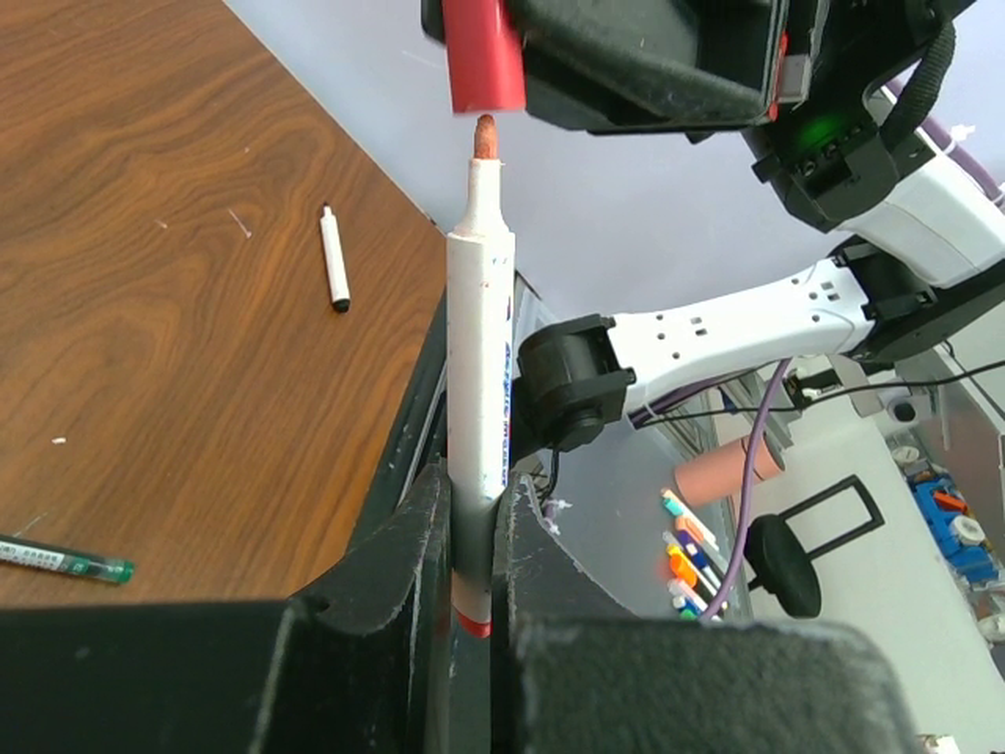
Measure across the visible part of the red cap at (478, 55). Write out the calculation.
Actual size ≈ 1.2 cm
Edges: (448, 58), (521, 52)
Apparent size = √((521 − 448)² + (58 − 52)²) = 73 px
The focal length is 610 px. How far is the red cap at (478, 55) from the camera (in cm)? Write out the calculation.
Depth = focal length × actual size ÷ apparent size = 610 × 1.2 ÷ 73 = 10.0 cm
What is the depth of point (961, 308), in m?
0.420
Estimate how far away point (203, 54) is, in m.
0.496
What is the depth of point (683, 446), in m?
0.956
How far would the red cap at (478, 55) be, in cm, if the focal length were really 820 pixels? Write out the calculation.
Depth = focal length × actual size ÷ apparent size = 820 × 1.2 ÷ 73 = 13.5 cm
